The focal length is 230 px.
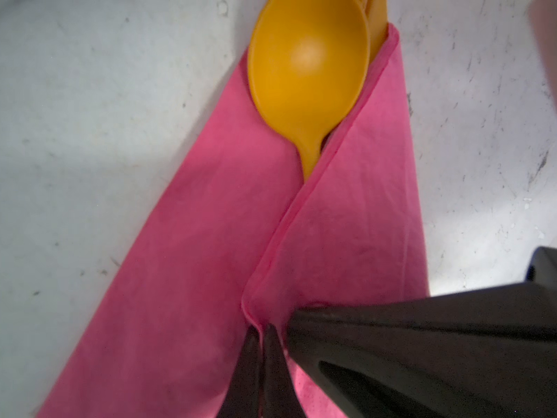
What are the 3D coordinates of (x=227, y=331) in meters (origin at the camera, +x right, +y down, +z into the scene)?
(-0.020, 0.043, 0.089)

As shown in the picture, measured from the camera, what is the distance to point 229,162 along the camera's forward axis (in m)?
0.082

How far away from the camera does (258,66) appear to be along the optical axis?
77 millimetres

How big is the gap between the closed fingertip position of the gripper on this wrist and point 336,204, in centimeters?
6.0

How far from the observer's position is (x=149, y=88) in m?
0.070

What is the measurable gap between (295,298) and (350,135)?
0.215 ft

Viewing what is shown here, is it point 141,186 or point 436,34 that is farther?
point 436,34

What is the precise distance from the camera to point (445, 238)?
0.143 m

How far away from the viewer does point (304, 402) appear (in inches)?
4.32

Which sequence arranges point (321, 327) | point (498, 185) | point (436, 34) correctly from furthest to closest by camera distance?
1. point (498, 185)
2. point (436, 34)
3. point (321, 327)

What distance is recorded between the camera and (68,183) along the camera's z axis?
0.212 ft

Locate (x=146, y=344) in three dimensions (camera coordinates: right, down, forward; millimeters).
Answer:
(-45, 43, 77)

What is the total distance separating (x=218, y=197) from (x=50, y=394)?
77mm

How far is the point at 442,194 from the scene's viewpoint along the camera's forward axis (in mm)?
137

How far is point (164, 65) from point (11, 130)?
4.4 cm

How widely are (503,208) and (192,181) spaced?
7.71 inches

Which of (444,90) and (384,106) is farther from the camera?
(444,90)

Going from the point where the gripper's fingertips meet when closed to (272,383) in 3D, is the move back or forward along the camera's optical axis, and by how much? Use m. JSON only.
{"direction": "back", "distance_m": 0.028}

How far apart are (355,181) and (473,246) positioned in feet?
0.365

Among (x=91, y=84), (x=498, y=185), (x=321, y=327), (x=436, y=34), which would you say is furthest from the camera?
(x=498, y=185)

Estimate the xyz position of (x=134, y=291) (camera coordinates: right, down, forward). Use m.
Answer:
(-0.048, 0.025, 0.074)

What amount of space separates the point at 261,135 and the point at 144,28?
0.046 metres

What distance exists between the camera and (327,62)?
82mm

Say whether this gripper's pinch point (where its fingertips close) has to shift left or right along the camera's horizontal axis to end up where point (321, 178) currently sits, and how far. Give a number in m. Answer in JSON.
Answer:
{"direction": "right", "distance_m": 0.024}

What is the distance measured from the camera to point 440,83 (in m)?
0.124

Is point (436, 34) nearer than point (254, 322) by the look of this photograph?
No

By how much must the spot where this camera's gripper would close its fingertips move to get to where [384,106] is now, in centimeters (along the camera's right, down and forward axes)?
(5.1, -8.9, 0.5)
